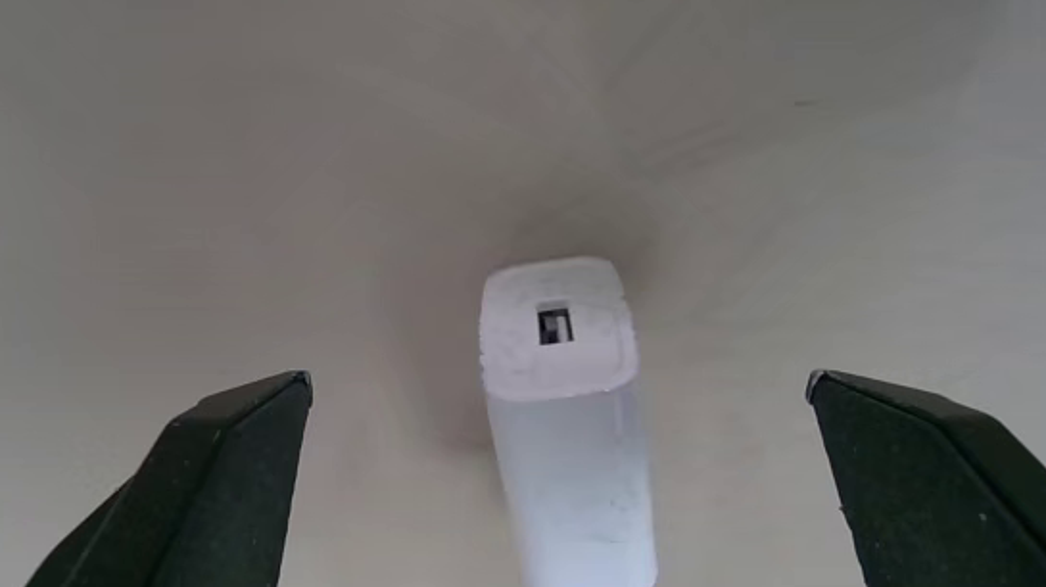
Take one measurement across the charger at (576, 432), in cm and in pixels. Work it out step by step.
Physical size ~ 2.3 cm
Endpoints: (493, 441), (644, 426)
Size in the image = sqrt((644 - 493)**2 + (441 - 426)**2) = 152 px
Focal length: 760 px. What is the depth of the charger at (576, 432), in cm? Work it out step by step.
Distance = focal length * physical size / size in the image = 760 * 2.3 / 152 = 11.5 cm
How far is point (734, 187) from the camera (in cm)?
12.6
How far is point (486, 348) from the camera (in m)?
0.116
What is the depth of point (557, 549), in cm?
12.6
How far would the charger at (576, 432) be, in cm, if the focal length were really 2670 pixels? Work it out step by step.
Distance = focal length * physical size / size in the image = 2670 * 2.3 / 152 = 40.4 cm
